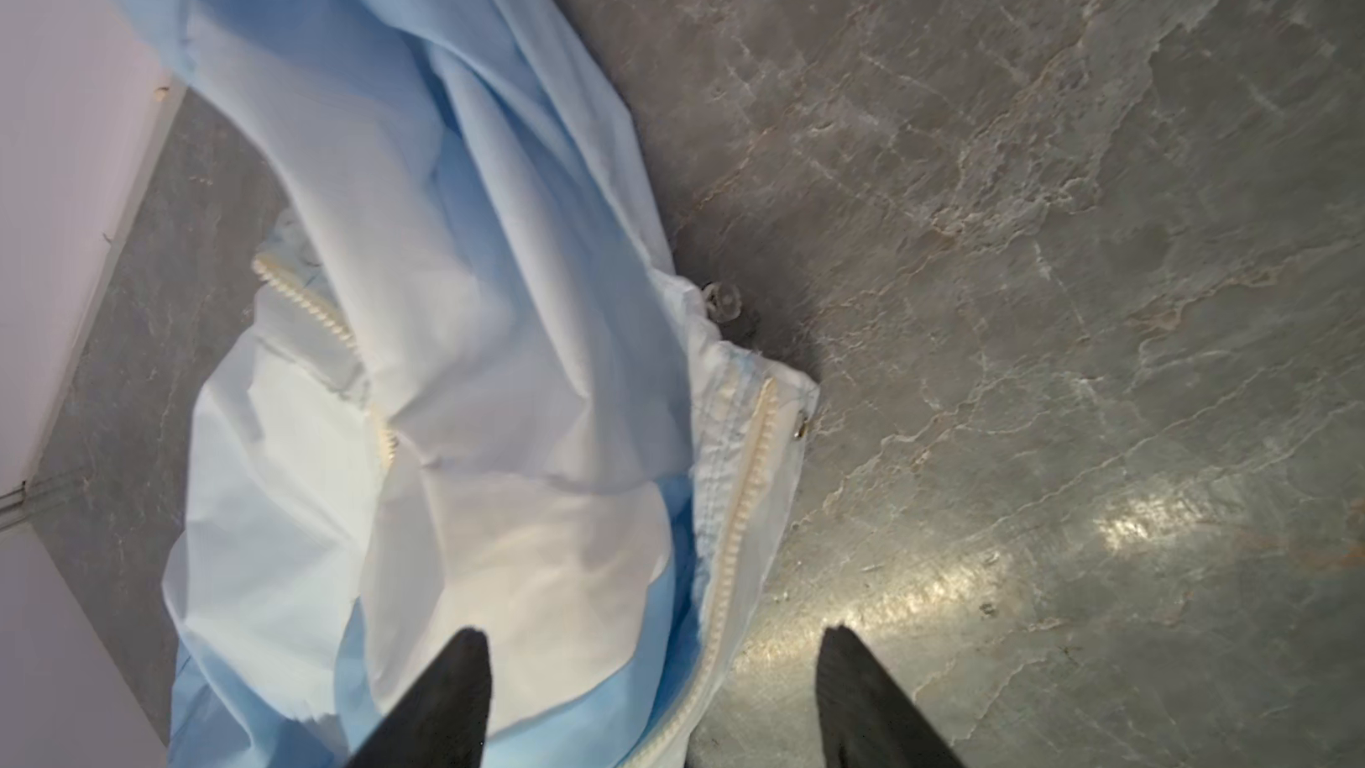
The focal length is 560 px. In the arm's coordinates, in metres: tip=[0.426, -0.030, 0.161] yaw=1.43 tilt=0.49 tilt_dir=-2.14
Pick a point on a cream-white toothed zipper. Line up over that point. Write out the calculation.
Cream-white toothed zipper: pixel (299, 294)
Where the gripper would land: (776, 427)
Offset right in the image ≈ -0.174 m
Offset up in the image ≈ 0.031 m
Image right, in the arm's axes = (cos(yaw), sin(yaw)) = (cos(1.43), sin(1.43)) = (0.140, 0.990)
Image up, in the arm's axes = (-sin(yaw), cos(yaw)) = (-0.990, 0.140)
Move = offset right × image right + offset up × image up = -0.174 × (0.140, 0.990) + 0.031 × (-0.990, 0.140) = (-0.055, -0.168) m
Target = tip + move = (0.426, -0.030) + (-0.055, -0.168) = (0.371, -0.198) m
Length of the move = √((-0.055)² + (-0.168)²) = 0.177 m
Lined up before the move (within 0.02 m)? 0.177 ≥ 0.02, so no
